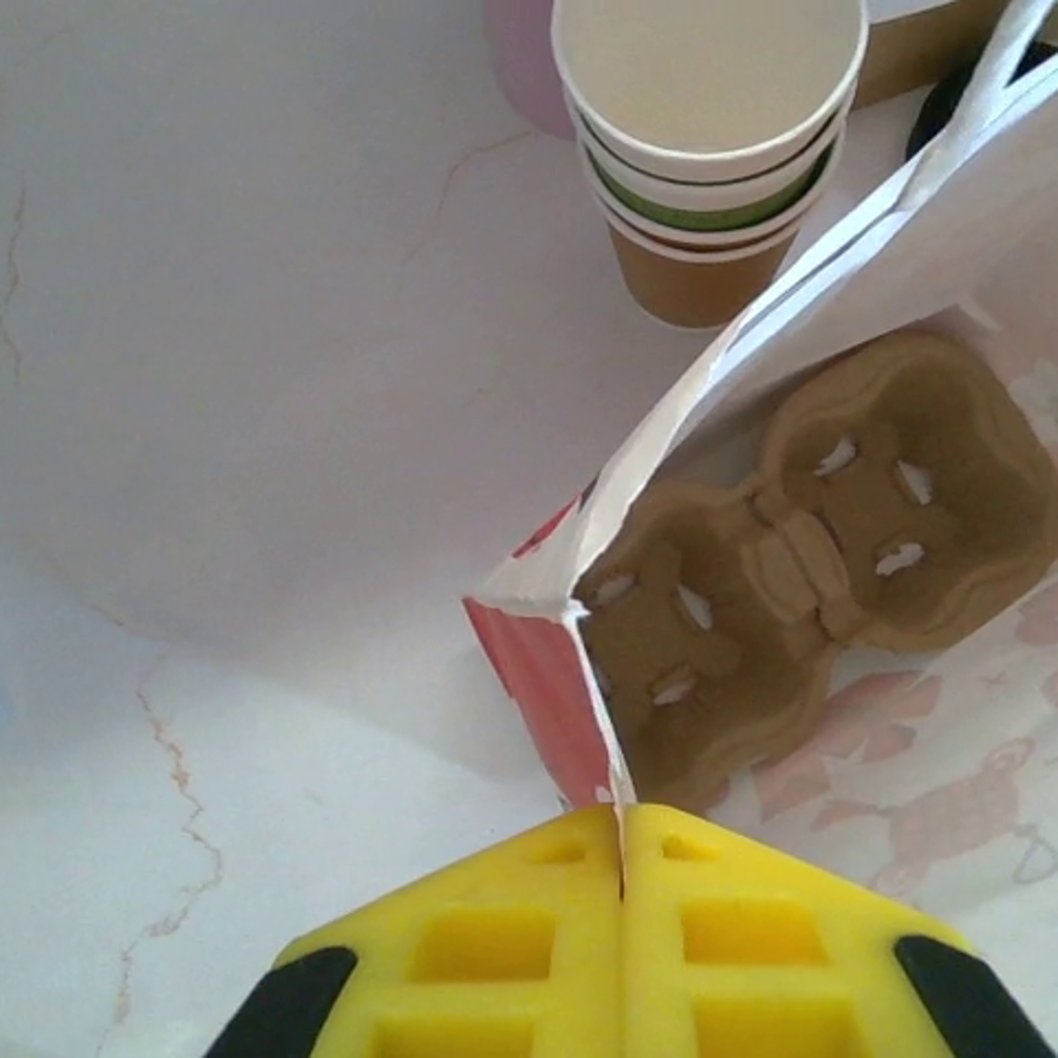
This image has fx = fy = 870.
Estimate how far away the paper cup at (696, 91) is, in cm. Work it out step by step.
True size ≈ 7.8 cm
Edge pixels: (567, 91), (851, 91)
Apparent size = 851 - 567 = 284 px
Distance = focal length × true size / apparent size = 870 × 7.8 / 284 = 23.9 cm
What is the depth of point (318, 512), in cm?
37.4
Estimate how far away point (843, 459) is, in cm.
33.8
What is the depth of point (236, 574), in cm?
37.0
